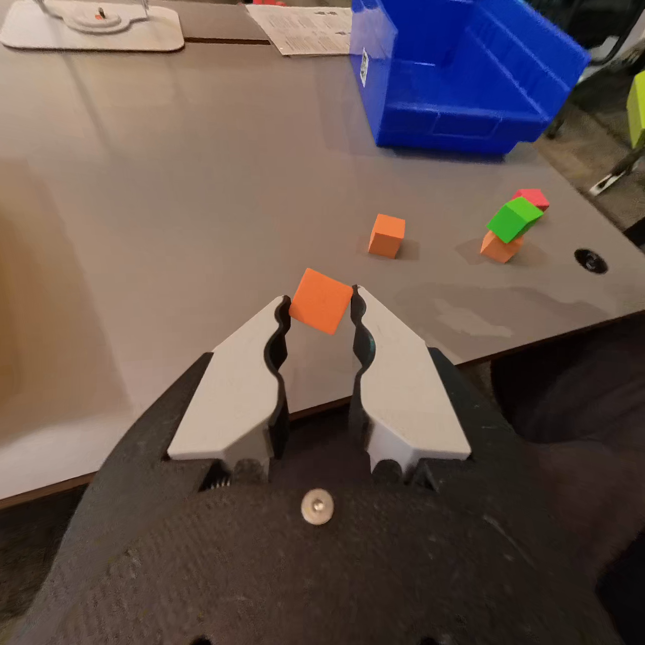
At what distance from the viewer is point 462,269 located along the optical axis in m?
0.261

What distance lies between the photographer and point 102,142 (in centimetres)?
28.7

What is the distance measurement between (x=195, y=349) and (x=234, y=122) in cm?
30.0

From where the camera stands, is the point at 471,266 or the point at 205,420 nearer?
the point at 205,420

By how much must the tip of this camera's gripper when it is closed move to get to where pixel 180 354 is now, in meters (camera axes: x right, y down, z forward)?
(-0.100, 0.037, 0.037)

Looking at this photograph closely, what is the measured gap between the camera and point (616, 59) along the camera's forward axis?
2697 millimetres

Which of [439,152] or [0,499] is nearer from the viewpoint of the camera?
[0,499]

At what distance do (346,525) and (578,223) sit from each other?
42.5 centimetres

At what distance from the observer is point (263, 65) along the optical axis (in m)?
0.413

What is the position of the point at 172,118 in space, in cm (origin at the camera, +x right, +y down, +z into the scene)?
(-17.9, -24.3, 32.2)

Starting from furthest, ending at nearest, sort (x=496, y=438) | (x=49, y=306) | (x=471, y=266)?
1. (x=471, y=266)
2. (x=49, y=306)
3. (x=496, y=438)

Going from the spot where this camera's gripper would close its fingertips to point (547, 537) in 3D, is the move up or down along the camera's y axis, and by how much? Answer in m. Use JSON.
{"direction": "down", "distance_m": 0.054}

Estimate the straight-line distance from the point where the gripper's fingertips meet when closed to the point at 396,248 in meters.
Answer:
0.125

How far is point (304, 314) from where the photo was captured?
0.427ft

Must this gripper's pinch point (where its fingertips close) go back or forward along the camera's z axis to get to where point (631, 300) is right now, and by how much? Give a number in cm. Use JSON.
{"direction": "forward", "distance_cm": 11.4}

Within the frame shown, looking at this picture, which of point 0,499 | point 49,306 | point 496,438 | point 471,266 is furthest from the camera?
point 471,266

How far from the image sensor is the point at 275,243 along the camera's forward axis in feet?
0.817

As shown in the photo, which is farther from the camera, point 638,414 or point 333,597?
point 638,414

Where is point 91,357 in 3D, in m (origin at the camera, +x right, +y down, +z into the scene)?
(-0.155, 0.023, 0.182)

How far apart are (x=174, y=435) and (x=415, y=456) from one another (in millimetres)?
58

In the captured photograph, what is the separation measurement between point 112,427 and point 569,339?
15.69 inches

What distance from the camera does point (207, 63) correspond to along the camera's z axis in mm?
395

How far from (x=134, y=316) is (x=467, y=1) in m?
0.649

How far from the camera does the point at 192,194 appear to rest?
0.871ft

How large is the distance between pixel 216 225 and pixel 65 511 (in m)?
0.836

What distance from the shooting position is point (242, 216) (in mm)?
260

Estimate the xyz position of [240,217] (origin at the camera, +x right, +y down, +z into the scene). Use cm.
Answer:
(-7.9, -10.1, 25.9)
